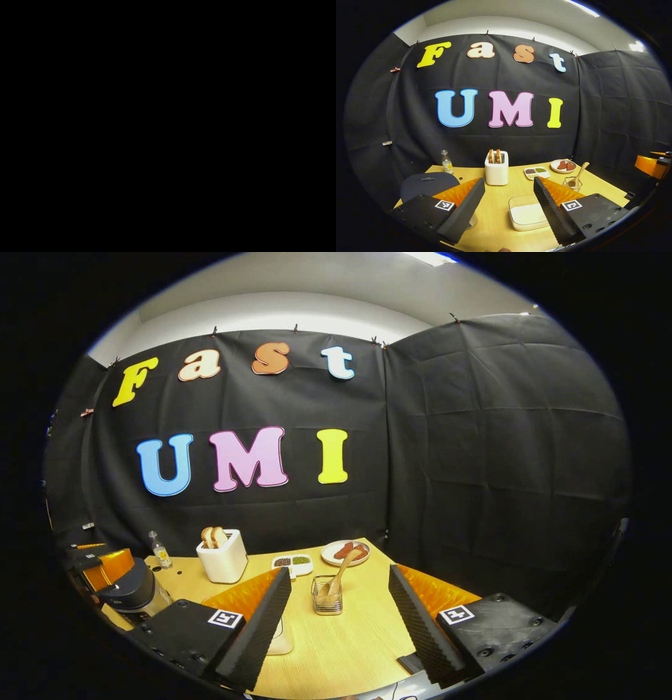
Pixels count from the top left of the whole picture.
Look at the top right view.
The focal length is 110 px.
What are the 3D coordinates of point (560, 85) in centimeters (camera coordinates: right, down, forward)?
(53.3, -44.1, 91.1)

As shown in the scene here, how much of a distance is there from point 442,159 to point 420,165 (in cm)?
34.8

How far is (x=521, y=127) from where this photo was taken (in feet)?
2.855

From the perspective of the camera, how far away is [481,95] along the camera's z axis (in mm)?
807

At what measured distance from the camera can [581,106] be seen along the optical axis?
0.946m

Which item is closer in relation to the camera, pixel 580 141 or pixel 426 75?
pixel 426 75

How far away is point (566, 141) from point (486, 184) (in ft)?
2.774

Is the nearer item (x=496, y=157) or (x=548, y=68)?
(x=496, y=157)

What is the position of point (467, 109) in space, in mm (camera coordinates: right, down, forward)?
(-270, -140, 794)

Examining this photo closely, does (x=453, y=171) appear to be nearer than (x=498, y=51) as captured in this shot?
Yes

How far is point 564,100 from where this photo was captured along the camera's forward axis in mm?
929

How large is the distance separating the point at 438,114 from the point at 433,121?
66 millimetres

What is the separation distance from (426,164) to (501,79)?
101.2 cm

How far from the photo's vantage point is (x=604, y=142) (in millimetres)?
664

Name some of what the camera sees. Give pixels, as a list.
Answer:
- desk [496,223]

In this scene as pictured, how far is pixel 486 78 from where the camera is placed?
80.5cm

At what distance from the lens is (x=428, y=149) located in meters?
0.727

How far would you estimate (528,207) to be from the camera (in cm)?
32.6
